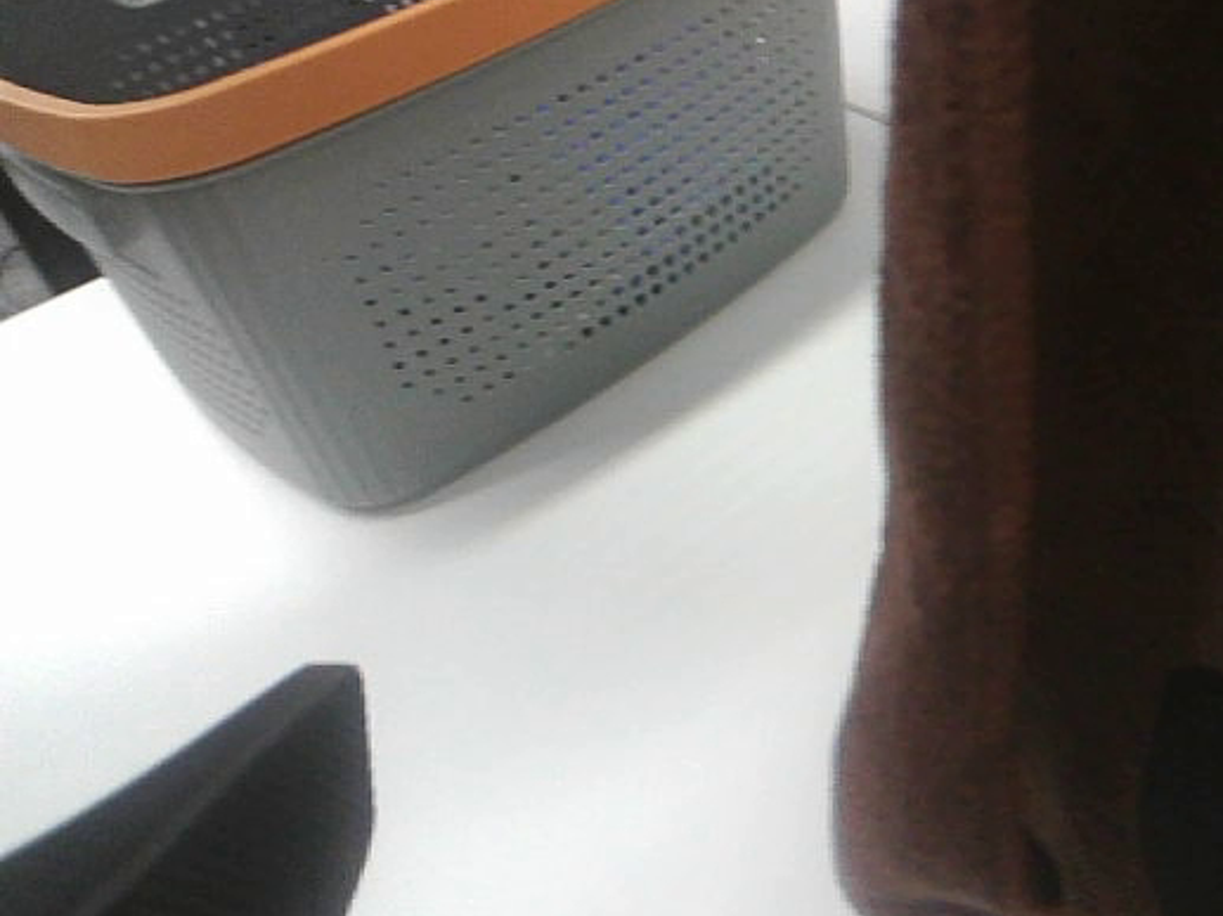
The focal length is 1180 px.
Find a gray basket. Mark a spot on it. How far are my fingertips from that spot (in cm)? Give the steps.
Where the fingertips would meet: pixel (759, 749), depth ≈ 12.0 cm
Gray basket: pixel (386, 294), depth ≈ 37.4 cm
Forward = object depth − fingertip depth = 37.4 − 12.0 = 25.4 cm
Right of the fingertips ≈ -11.7 cm
Down from the fingertips ≈ -7.8 cm
Straight-line distance = √(forward² + right² + down²) = √(25.4² + (-11.7)² + (-7.8)²) = 29.0 cm
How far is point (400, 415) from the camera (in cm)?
40.1
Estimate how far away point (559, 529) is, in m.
0.386
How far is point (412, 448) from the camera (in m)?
0.411
